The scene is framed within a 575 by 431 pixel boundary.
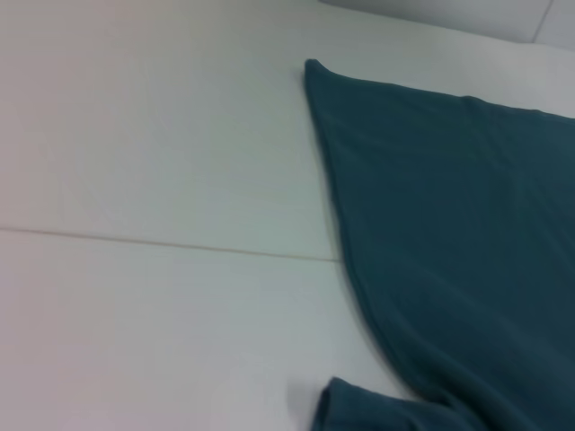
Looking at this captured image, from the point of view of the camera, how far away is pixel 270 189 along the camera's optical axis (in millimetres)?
378

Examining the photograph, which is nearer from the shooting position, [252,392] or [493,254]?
[252,392]

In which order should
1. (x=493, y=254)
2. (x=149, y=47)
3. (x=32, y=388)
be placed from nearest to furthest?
(x=32, y=388) → (x=493, y=254) → (x=149, y=47)

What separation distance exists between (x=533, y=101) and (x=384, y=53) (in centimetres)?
18.1

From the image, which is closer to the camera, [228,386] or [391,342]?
[228,386]

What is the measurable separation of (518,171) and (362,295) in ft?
0.818

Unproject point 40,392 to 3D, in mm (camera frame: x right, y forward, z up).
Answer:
(-98, 225, -71)

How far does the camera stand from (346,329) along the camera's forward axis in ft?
0.948

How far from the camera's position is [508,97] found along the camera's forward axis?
0.635 m

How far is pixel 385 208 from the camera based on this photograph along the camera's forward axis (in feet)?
1.264

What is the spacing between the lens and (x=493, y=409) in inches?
9.89

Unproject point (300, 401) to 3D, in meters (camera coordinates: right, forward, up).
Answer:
(0.009, 0.247, -0.082)

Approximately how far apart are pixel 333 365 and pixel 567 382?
4.86 inches

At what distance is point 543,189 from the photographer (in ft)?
1.520

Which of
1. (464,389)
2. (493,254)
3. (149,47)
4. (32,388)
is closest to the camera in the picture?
(32,388)

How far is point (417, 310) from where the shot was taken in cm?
30.5

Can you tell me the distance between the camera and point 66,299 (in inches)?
10.42

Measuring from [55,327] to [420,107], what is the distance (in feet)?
1.364

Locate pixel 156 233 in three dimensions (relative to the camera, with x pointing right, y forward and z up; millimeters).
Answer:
(-72, 316, -9)

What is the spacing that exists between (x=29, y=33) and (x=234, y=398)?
1.320ft

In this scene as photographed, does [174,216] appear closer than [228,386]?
No

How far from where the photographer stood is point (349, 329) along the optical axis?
28.9 cm

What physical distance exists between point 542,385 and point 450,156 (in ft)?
0.789
